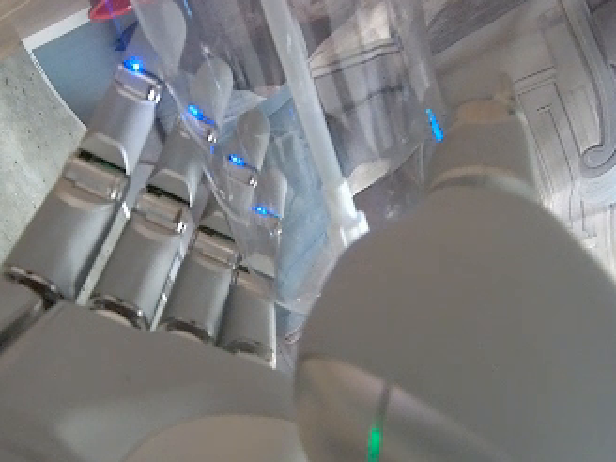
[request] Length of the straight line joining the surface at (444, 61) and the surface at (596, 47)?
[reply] Roughly 17.9 cm.
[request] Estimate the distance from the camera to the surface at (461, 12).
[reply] Looks like 64.3 cm.
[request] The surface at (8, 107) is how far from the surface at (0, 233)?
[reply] Around 23.0 cm.
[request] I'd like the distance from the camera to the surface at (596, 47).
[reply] The depth is 60.9 cm.
